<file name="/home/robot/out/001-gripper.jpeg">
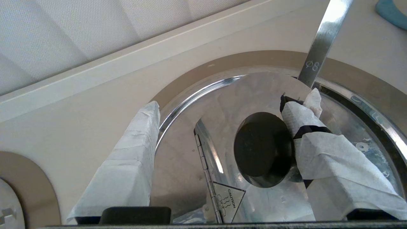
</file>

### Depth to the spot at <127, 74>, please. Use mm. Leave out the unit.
275

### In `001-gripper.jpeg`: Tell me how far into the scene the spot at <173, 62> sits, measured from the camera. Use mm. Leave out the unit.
269

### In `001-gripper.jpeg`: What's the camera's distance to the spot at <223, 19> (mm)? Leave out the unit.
257

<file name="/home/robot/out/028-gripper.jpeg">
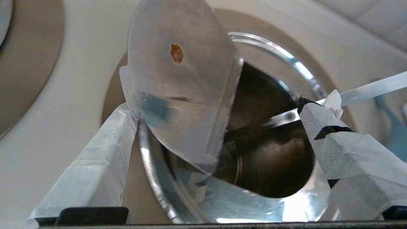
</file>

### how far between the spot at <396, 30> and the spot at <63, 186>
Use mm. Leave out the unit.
471

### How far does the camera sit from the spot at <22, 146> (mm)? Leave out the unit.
137

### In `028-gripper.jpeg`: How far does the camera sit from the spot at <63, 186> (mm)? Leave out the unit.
65

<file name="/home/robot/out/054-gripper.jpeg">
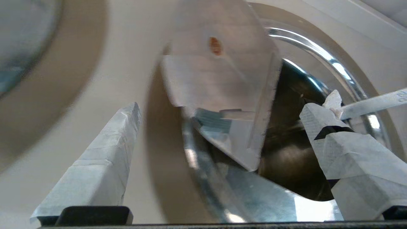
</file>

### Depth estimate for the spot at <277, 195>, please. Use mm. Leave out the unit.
164

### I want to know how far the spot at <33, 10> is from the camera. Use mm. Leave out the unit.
145

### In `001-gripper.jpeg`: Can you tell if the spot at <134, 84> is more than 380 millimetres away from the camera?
No

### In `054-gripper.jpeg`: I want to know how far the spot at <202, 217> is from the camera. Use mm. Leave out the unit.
154

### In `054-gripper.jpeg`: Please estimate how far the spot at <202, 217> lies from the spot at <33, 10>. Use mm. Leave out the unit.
195

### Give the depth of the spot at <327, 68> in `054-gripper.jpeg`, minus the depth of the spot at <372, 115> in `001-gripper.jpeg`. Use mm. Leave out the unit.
55

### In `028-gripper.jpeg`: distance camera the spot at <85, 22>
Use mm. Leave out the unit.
176

